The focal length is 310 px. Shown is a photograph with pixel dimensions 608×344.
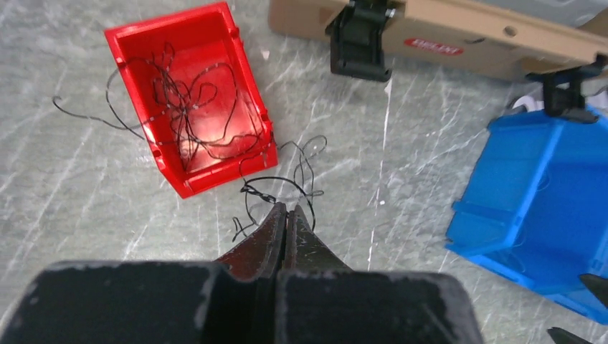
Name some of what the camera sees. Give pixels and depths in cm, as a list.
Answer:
- red bin [137,43]: 30.6 cm
- table [297,168]: 41.7 cm

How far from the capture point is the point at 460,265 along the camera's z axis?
19.14 inches

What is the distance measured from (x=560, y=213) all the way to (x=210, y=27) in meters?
0.550

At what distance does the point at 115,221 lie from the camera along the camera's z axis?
0.371 meters

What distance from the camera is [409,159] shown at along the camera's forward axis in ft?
1.488

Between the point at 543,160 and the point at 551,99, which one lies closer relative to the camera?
the point at 551,99

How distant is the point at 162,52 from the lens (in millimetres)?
341

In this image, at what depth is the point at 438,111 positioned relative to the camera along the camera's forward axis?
0.459m

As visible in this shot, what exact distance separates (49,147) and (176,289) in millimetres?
423

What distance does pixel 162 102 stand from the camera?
1.198ft

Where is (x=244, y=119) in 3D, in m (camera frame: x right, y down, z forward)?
(-0.074, -0.070, 0.394)

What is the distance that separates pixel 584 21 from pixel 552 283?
1.115 ft

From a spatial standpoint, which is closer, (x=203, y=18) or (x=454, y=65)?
(x=203, y=18)

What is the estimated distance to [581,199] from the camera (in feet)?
1.456

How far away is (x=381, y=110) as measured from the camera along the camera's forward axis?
0.438 metres

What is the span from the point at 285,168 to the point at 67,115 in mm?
262

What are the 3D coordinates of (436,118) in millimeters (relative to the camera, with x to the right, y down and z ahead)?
(198, -82, 459)

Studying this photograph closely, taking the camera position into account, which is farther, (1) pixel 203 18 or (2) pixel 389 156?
(2) pixel 389 156
